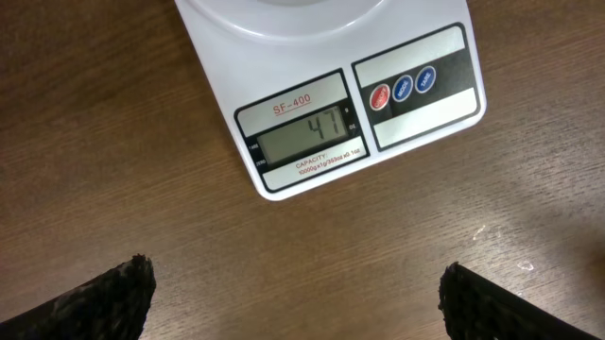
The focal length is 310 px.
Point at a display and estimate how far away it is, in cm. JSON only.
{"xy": [316, 130], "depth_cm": 18.5}
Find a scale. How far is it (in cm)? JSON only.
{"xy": [345, 79], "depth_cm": 17.8}
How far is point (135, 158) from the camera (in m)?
0.20
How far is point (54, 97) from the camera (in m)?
0.20
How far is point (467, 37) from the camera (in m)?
0.18
